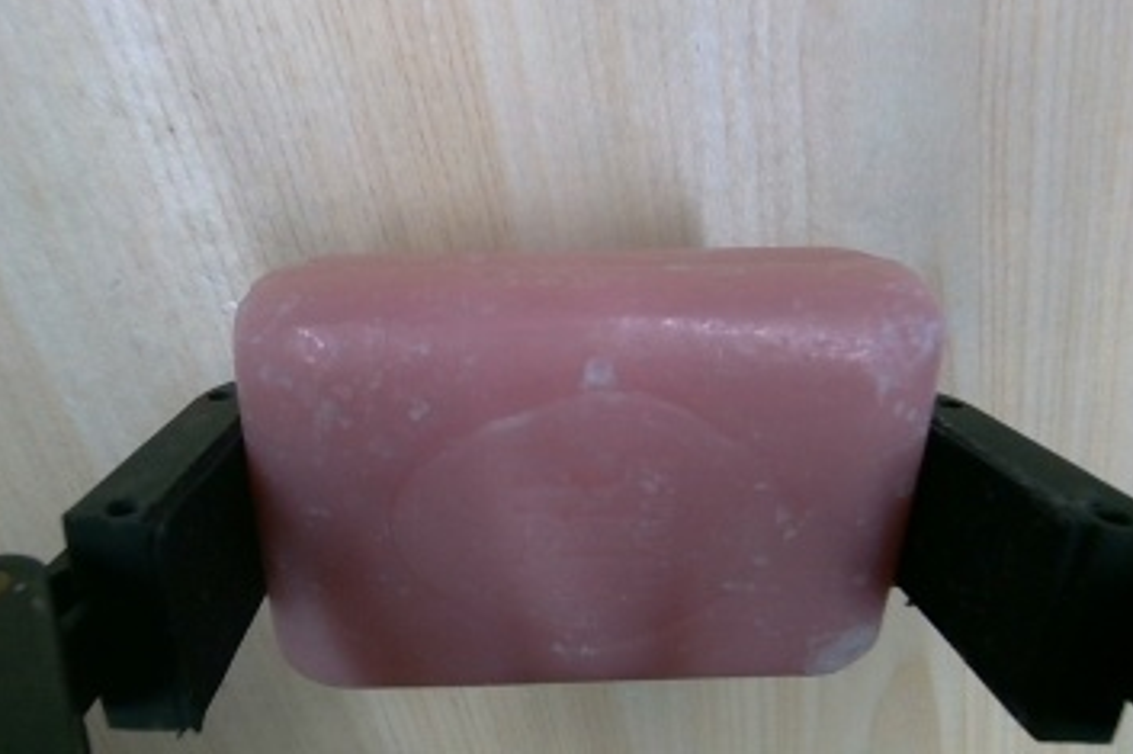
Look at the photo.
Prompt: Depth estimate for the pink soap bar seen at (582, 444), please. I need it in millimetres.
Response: The pink soap bar seen at (582, 444) sits about 74 mm away.

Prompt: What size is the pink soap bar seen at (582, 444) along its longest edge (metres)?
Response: Roughly 0.074 m.

